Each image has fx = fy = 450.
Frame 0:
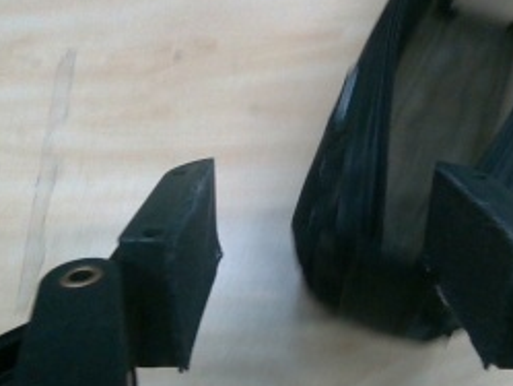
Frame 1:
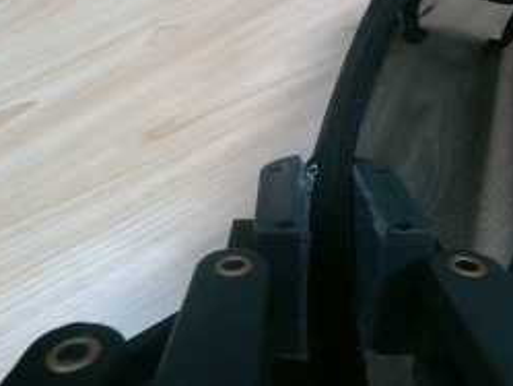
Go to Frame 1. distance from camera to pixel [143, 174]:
19.5 cm.
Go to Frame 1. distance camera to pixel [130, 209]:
18.8 cm.
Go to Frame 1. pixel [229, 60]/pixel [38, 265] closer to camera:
Pixel [38, 265].
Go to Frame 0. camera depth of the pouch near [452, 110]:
21.3 cm.
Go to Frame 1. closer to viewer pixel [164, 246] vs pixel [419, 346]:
Pixel [419, 346].
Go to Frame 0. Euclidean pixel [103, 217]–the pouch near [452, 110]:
17.2 cm.
